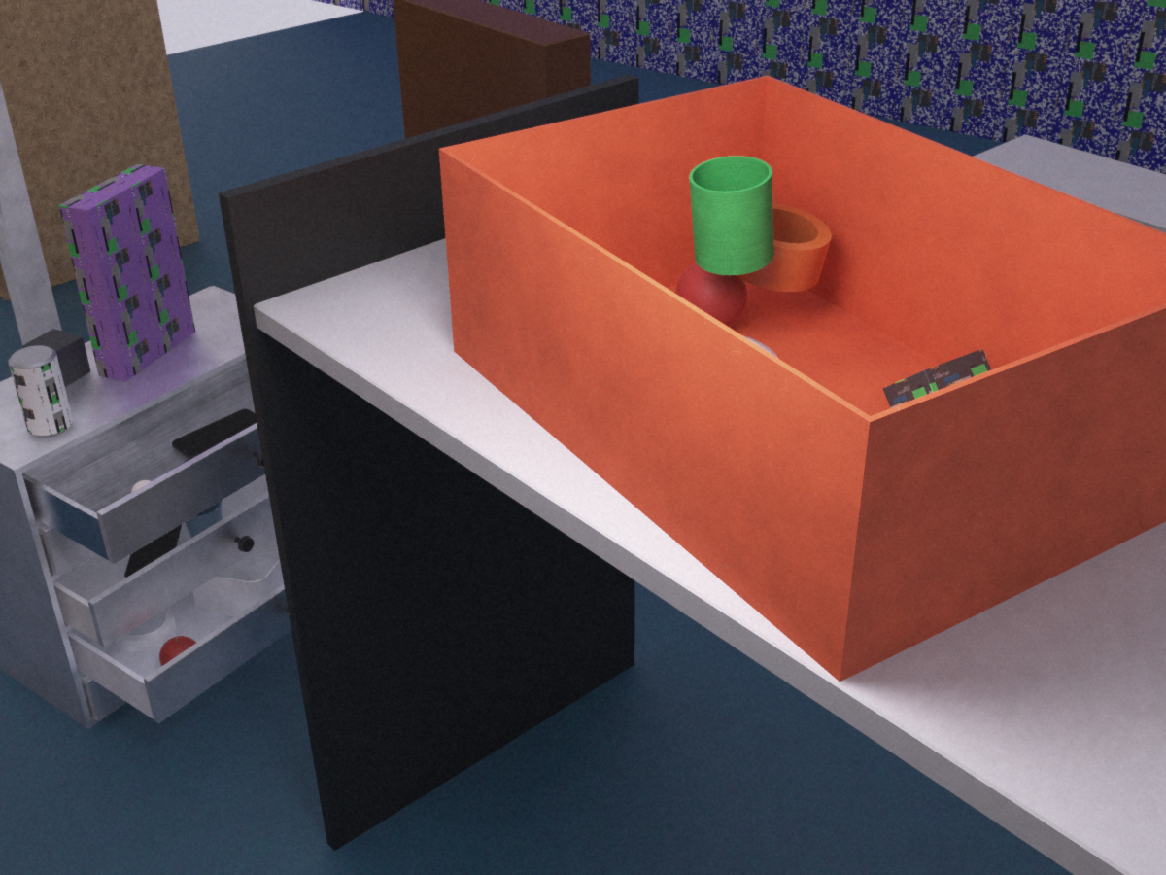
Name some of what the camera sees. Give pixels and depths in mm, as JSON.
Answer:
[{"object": "mug", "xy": [733, 216], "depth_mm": 1255}]

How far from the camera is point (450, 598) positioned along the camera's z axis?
1921 millimetres

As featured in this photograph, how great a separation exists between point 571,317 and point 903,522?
1.197 ft

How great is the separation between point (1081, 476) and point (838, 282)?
48.8cm

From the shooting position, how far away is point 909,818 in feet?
6.58

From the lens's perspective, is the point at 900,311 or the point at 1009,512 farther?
the point at 900,311

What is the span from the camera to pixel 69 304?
3.51 m

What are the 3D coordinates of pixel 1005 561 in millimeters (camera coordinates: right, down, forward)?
(320, 94, 1023)

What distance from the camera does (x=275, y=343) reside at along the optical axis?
1.55m

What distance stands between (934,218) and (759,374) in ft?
1.50

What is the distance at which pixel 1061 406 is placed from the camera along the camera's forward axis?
969mm

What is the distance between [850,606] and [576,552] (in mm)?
1154

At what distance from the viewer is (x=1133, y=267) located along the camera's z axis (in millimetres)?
1129

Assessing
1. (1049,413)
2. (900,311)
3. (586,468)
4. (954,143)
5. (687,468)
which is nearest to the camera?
(1049,413)

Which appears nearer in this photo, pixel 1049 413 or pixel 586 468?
pixel 1049 413

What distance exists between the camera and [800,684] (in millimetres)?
1004

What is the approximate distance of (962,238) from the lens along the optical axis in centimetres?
128.5

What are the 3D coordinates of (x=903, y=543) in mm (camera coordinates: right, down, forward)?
(223, 74, 939)
